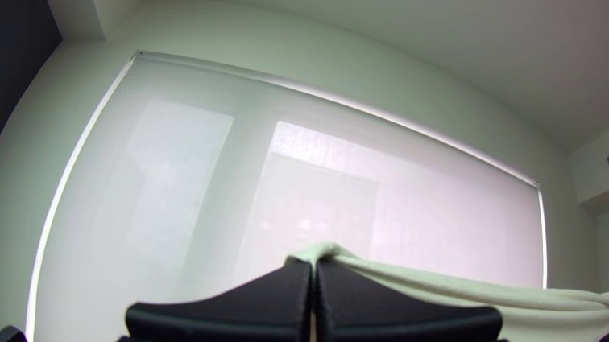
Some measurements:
Question: Does the surface at x=338, y=192 fall at a range of less than 300 mm from the camera? True or false?
Answer: False

Question: how far is it the surface at x=96, y=246 to the surface at x=312, y=170
In mm, please.
Answer: They're about 662 mm apart.

Question: I want to know how far the surface at x=312, y=170 is from the camera. In mm, please.
Answer: I'd estimate 798 mm.

Question: Which is closer to the camera if you compare the surface at x=362, y=8 and the surface at x=96, y=246?
Answer: The surface at x=96, y=246 is closest.

Question: Does the surface at x=370, y=178 fall at a range of less than 600 mm from the camera? True or false?
Answer: False

